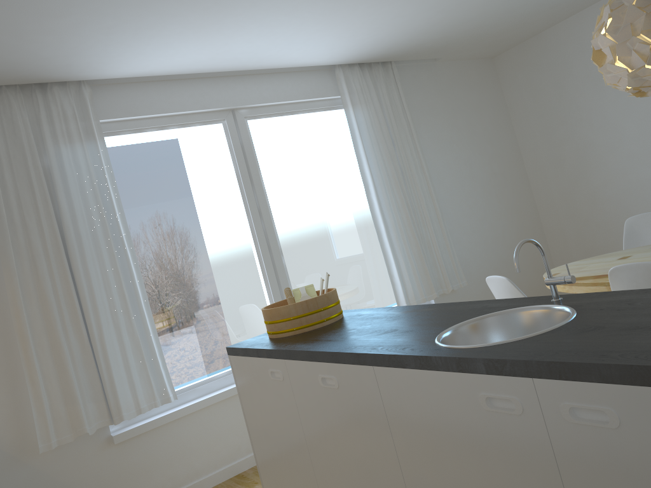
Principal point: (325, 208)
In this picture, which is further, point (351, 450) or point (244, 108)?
point (244, 108)

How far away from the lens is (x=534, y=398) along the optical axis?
1256 millimetres

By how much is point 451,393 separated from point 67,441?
2555 mm

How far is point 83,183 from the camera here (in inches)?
136

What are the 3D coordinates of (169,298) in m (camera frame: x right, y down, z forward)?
(-1.04, 0.61, 3.76)

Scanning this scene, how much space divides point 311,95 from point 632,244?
106 inches

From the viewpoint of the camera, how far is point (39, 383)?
3125mm

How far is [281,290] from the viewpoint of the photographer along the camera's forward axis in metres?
4.19

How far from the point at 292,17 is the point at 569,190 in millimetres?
3420

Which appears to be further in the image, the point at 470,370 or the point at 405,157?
the point at 405,157

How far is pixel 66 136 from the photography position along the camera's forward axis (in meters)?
3.46

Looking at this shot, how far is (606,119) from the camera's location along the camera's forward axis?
5044 millimetres

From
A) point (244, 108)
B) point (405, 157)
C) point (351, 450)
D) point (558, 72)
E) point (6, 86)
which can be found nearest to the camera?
point (351, 450)

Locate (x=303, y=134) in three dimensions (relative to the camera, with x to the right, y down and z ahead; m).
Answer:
(-0.18, -0.60, 4.58)

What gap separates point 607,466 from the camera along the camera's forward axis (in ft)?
3.73

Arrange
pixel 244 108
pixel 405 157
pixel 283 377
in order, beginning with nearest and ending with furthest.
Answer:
pixel 283 377, pixel 244 108, pixel 405 157

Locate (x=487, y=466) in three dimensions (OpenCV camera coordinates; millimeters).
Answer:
(408, 650, 1420)

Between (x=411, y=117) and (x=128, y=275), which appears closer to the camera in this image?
(x=128, y=275)

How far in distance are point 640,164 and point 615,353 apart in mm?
4363

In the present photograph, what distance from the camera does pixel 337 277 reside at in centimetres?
449

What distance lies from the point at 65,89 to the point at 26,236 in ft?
3.14

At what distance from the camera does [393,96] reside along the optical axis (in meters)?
5.00

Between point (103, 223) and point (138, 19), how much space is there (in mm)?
1258
